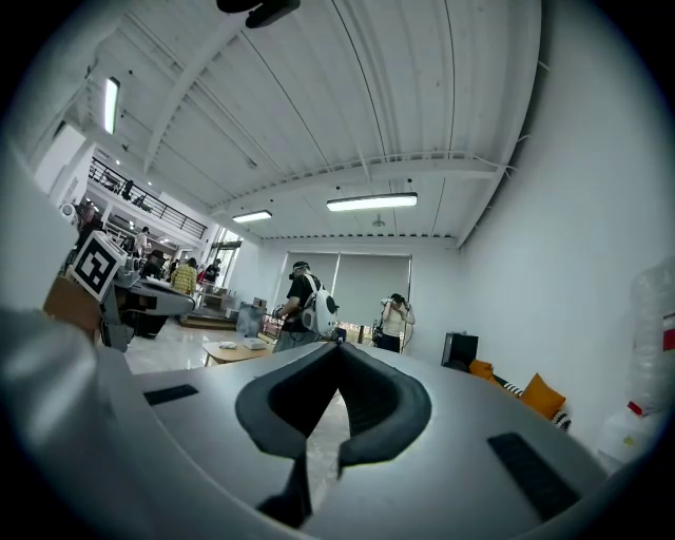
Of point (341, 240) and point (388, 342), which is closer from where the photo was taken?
point (388, 342)

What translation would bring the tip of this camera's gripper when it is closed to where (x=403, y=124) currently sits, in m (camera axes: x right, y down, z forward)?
(0.624, -1.397, 1.083)

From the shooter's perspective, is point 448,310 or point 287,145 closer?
point 287,145

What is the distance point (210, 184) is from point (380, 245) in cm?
380.3

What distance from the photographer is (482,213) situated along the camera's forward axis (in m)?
1.897

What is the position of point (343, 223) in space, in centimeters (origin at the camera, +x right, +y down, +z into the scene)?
(7.9, -85.5, 325.8)

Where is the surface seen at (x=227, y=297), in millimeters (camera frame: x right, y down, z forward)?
(-3662, 1108, 4528)

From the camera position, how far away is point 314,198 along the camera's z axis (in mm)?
2608

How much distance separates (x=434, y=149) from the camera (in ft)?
4.396

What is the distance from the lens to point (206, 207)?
3.198 m

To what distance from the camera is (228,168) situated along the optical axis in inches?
80.26

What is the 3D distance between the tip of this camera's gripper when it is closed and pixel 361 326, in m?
3.460

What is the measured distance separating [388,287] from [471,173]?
252.4cm

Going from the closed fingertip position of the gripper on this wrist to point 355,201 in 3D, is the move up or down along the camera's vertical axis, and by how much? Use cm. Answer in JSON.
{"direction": "up", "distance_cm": 83.8}

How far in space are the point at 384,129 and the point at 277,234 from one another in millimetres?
3946

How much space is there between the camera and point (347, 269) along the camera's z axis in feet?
12.465

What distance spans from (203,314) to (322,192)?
410.3 centimetres

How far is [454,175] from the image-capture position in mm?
1384

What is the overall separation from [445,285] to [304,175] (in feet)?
10.318

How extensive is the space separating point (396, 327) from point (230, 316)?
424.0 centimetres

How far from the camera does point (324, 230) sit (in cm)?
373.4

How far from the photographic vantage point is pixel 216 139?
58.68 inches

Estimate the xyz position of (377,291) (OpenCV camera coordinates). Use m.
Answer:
(0.811, 0.596, 3.366)

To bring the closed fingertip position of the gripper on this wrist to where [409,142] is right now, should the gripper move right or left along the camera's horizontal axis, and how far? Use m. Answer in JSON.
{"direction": "right", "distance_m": 0.743}

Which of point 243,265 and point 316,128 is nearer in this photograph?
point 316,128

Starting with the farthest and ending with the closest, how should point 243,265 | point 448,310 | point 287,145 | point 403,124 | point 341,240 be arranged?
point 243,265
point 341,240
point 448,310
point 287,145
point 403,124

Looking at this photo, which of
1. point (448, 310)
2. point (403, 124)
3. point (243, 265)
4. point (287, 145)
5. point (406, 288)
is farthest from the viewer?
point (243, 265)
